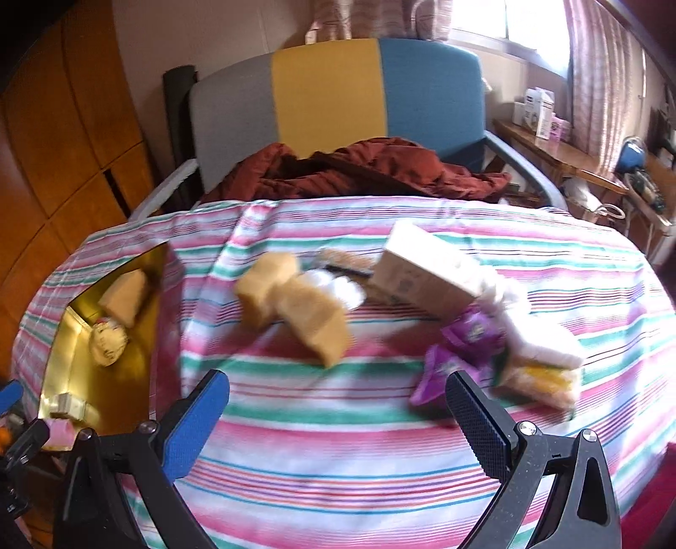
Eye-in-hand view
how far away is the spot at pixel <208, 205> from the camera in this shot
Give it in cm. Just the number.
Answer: 53.3
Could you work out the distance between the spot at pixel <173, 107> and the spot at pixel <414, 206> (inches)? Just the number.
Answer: 45.6
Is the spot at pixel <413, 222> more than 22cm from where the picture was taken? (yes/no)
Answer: Yes.
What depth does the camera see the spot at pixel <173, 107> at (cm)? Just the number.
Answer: 75.5
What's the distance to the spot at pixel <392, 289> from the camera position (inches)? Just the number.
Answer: 9.9
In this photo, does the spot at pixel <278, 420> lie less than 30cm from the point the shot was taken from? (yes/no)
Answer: Yes.
